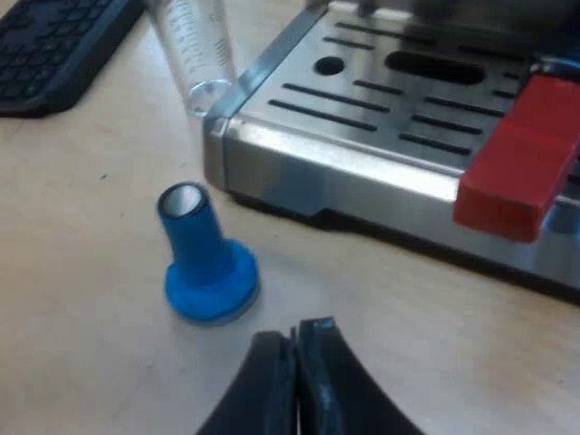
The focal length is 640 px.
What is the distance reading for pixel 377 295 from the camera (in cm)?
32.9

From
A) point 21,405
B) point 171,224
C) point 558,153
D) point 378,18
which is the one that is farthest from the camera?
point 378,18

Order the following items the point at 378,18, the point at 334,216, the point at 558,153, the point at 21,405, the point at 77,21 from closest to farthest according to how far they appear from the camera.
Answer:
the point at 558,153 < the point at 21,405 < the point at 334,216 < the point at 378,18 < the point at 77,21

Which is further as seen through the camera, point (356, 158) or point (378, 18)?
point (378, 18)

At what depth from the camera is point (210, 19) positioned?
0.400 meters

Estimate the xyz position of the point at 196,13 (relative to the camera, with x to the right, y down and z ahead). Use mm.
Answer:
(-56, -123, 391)

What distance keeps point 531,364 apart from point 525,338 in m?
0.014

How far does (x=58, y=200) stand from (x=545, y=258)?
293 mm

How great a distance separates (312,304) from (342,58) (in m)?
0.145

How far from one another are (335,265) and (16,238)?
199mm

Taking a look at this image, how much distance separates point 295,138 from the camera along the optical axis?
335 mm

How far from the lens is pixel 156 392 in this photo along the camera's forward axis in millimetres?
310

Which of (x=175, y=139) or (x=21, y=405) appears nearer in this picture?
(x=21, y=405)

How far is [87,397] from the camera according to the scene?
0.313 m

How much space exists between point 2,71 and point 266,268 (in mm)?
299

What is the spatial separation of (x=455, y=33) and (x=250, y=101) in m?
0.126

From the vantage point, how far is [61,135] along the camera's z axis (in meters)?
0.459

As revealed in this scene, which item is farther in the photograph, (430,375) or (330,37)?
(330,37)

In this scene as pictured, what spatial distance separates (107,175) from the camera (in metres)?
0.423

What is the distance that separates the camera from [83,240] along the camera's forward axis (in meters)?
0.386

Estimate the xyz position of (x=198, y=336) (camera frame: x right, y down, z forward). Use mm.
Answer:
(-47, 61, 327)

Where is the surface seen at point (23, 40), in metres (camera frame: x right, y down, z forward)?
(-0.220, -0.147, 0.537)

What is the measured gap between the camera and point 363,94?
1.142ft
